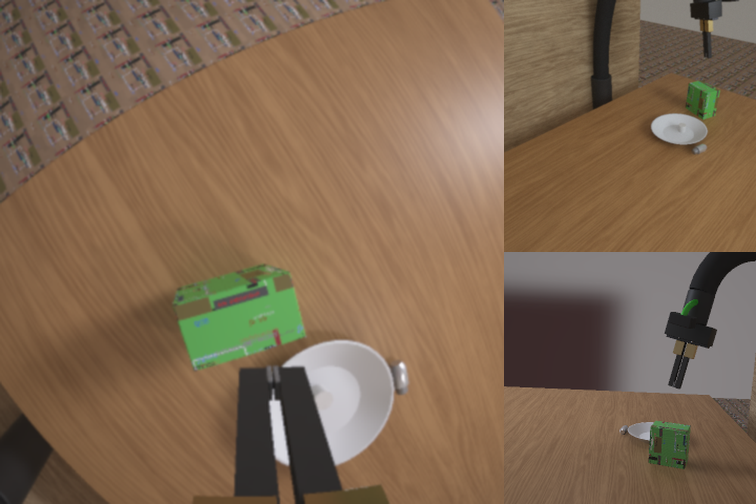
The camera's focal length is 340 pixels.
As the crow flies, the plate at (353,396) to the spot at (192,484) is 22.6 cm.
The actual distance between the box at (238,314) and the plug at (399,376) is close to 24.4 cm.
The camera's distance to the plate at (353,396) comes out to 37.7 cm.
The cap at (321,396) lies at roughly 34.7 cm from the camera.
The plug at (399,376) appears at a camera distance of 36.9 cm.
